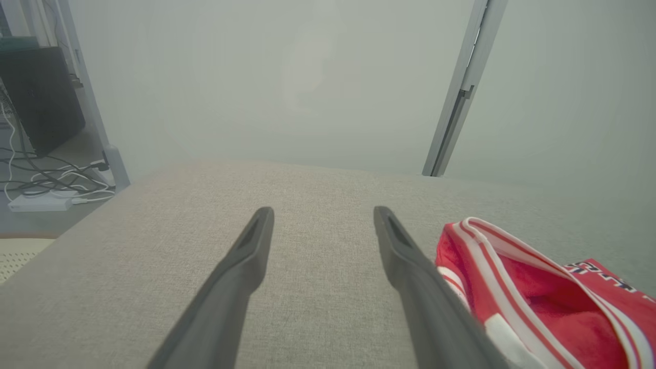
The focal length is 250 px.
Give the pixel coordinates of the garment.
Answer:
(538, 302)

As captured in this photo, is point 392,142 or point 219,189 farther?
point 392,142

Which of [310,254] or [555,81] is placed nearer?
[310,254]

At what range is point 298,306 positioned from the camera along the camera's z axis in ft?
0.65

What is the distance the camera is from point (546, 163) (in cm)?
69.9

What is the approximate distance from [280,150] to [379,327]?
579mm

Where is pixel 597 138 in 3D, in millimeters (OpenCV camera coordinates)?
(754, -113, 655)

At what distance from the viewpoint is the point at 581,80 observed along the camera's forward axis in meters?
0.59

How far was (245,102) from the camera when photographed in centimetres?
64.1

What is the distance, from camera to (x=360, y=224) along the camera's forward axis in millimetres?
292

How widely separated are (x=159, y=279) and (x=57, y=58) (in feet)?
5.38

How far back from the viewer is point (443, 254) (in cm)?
19.1

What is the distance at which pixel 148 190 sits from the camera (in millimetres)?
340

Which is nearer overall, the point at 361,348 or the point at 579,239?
the point at 361,348

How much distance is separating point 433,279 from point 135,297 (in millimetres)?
234

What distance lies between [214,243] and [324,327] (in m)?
0.14

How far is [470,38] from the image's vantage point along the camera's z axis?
57.2 cm

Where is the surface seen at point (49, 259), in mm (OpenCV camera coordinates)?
(-268, 78, 229)
